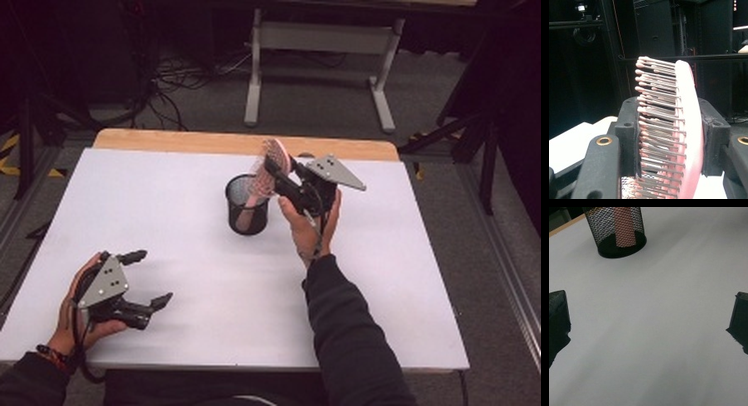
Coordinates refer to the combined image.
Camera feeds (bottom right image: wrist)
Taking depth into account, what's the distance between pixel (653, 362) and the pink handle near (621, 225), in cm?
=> 19.8 centimeters
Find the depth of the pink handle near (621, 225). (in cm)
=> 25.5 centimeters
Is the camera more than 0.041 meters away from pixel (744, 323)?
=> yes
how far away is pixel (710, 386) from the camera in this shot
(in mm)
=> 128 millimeters
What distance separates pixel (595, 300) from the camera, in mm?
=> 215 millimeters
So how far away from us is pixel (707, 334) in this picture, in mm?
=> 159 millimeters
